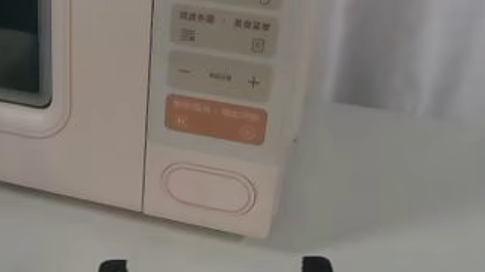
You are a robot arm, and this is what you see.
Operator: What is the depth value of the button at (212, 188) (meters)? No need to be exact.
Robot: In this image, the depth of the button at (212, 188) is roughly 0.36 m.
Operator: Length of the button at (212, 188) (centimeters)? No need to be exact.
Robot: The true length of the button at (212, 188), not its pixel size, is 6 cm.
